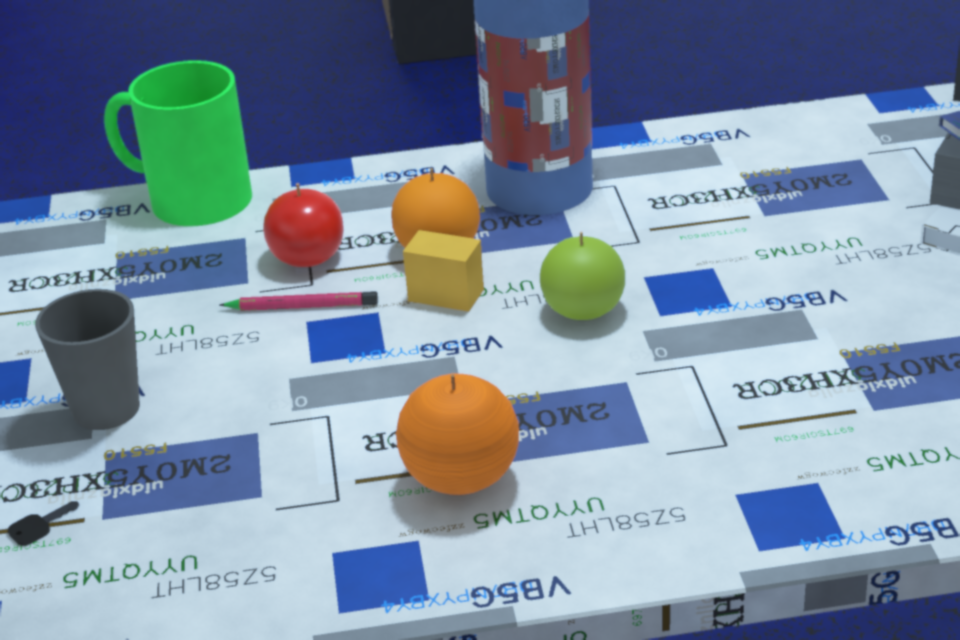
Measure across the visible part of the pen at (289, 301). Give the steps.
Actual size: about 11.9 cm
Edge pixels: (219, 305), (377, 297)
Size in pixels = sqrt((377 - 219)^2 + (305 - 297)^2) = 158 px
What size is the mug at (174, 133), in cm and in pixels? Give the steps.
Actual size: about 13.4 cm
Edge pixels: (163, 65), (189, 226)
Size in pixels = sqrt((189 - 163)^2 + (226 - 65)^2) = 163 px
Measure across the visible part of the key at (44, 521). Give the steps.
Actual size: about 4.7 cm
Edge pixels: (12, 538), (79, 504)
Size in pixels = sqrt((79 - 12)^2 + (538 - 504)^2) = 75 px
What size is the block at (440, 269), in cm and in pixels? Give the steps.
Actual size: about 5.9 cm
Edge pixels: (404, 264), (482, 276)
Size in pixels = sqrt((482 - 404)^2 + (276 - 264)^2) = 79 px
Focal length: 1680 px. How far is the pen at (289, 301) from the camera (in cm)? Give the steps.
Distance from the camera = focal length * actual size / size in pixels = 1680 * 11.9 / 158 = 126.5 cm
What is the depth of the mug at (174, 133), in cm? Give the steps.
Distance from the camera = focal length * actual size / size in pixels = 1680 * 13.4 / 163 = 138.1 cm
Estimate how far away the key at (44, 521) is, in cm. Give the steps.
Distance from the camera = focal length * actual size / size in pixels = 1680 * 4.7 / 75 = 105.3 cm
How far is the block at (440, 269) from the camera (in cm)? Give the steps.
Distance from the camera = focal length * actual size / size in pixels = 1680 * 5.9 / 79 = 125.5 cm
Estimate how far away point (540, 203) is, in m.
1.345
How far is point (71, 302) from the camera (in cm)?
115.1
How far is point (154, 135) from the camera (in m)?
1.326
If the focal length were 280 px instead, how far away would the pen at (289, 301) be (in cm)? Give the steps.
Distance from the camera = focal length * actual size / size in pixels = 280 * 11.9 / 158 = 21.1 cm
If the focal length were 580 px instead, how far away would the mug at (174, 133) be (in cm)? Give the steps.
Distance from the camera = focal length * actual size / size in pixels = 580 * 13.4 / 163 = 47.7 cm
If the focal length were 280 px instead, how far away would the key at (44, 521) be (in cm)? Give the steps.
Distance from the camera = focal length * actual size / size in pixels = 280 * 4.7 / 75 = 17.5 cm
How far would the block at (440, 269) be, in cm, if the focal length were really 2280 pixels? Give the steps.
Distance from the camera = focal length * actual size / size in pixels = 2280 * 5.9 / 79 = 170.3 cm
